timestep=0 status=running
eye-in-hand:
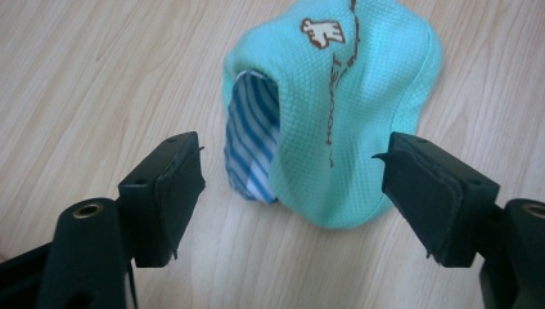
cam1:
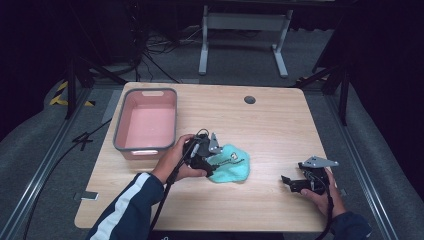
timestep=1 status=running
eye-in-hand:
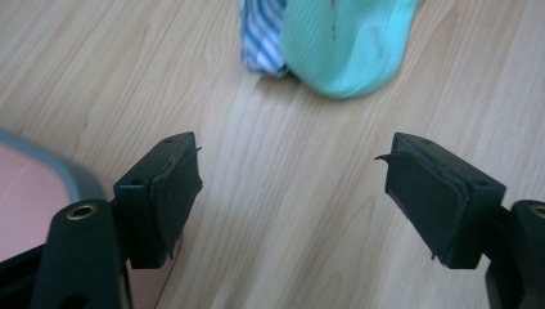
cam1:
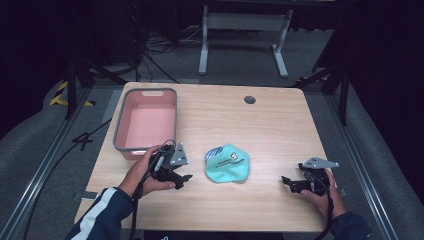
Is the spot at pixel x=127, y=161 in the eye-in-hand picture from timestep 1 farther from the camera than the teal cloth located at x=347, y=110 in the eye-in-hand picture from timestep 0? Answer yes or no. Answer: yes
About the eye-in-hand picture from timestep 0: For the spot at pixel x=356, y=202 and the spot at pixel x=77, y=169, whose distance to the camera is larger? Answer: spot at pixel x=77, y=169
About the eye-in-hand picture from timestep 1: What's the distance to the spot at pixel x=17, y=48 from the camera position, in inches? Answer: 11.1
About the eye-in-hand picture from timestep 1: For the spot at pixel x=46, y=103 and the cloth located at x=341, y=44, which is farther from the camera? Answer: spot at pixel x=46, y=103
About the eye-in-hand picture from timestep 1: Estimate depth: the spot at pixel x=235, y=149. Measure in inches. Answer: 7.7
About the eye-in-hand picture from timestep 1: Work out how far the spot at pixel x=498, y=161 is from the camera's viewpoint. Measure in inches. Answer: 6.2
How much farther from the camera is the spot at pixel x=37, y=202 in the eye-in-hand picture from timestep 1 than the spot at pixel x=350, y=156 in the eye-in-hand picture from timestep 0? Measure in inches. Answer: 2.3
